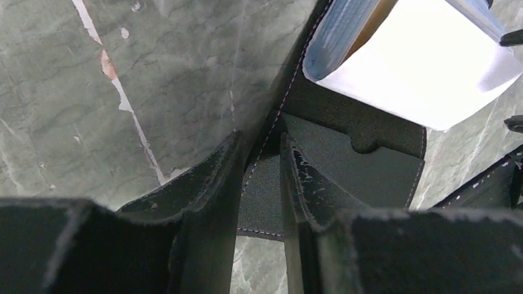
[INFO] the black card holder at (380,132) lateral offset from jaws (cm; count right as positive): 5.8
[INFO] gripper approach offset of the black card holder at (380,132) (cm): 1.8
